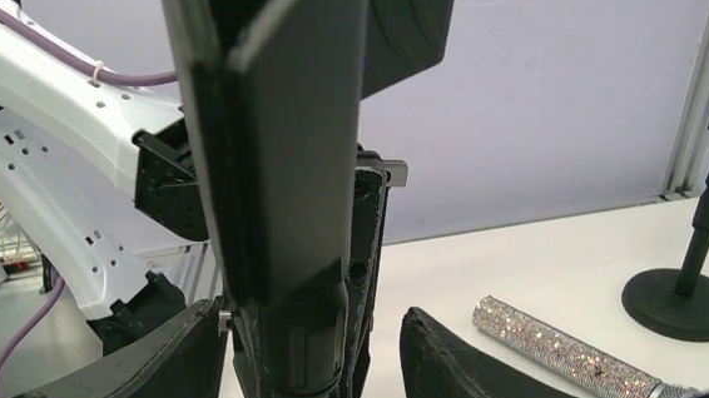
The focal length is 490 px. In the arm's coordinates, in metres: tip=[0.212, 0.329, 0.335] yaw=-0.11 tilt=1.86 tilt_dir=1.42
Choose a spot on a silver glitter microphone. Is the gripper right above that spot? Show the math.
Silver glitter microphone: pixel (633, 391)
Spot straight below the gripper: (321, 390)
Gap right in the image ≈ 0.247 m
Gap up in the image ≈ 0.178 m
Image right, in the arm's axes = (cos(yaw), sin(yaw)) = (cos(-0.11), sin(-0.11)) = (0.994, -0.110)
Image up, in the arm's axes = (-sin(yaw), cos(yaw)) = (0.110, 0.994)
Move = gap right · image right + gap up · image up = 0.247 · (0.994, -0.110) + 0.178 · (0.110, 0.994) = (0.265, 0.150) m
New position = tip + move = (0.212, 0.329) + (0.265, 0.150) = (0.477, 0.479) m
Distance to move = √(0.265² + 0.150²) = 0.305 m
Lined up (within 0.02 m)? 0.305 ≥ 0.02, so no
